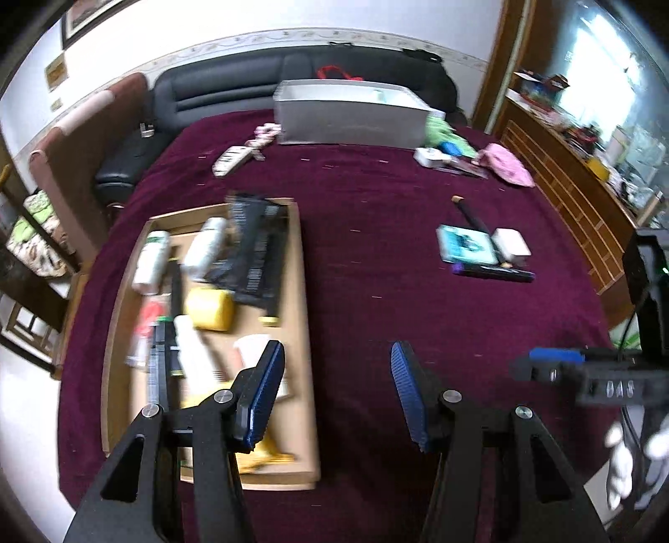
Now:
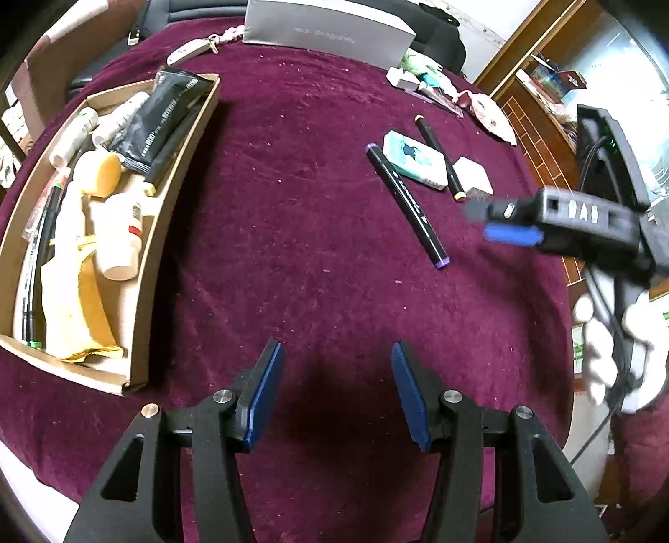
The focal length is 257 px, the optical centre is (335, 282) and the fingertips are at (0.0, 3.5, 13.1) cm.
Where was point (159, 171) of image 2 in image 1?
[276, 303]
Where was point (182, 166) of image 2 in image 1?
[300, 298]
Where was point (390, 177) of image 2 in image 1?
[456, 272]
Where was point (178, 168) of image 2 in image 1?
[298, 301]
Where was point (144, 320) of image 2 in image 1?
[314, 432]
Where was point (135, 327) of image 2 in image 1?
[308, 437]
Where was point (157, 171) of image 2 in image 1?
[275, 304]
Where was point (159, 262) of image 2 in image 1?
[312, 384]
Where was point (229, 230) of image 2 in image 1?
[352, 346]
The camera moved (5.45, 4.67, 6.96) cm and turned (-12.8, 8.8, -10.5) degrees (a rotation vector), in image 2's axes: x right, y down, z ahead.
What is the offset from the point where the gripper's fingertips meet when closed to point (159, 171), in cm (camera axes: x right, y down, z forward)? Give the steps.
In image 1: (276, 303)
Lens distortion: too large to triangulate
Depth ~ 16.5 cm
Right of the camera ~ -15.0 cm
Down from the camera ~ -9.5 cm
Offset = (right, down, depth) - fingertips = (-15.0, -9.5, 16.5) - (0.0, 3.5, 13.1) = (-15.0, -13.0, 3.4) cm
Is that point where the fingertips would close? no
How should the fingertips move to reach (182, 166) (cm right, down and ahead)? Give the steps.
In image 1: (300, 298)
Lens distortion: too large to triangulate
Depth ~ 16.0 cm
Right of the camera ~ -12.0 cm
Down from the camera ~ -9.1 cm
Offset = (right, down, depth) - fingertips = (-12.0, -9.1, 16.0) - (0.0, 3.5, 13.1) = (-12.0, -12.6, 2.9) cm
Is that point where the fingertips would close? no
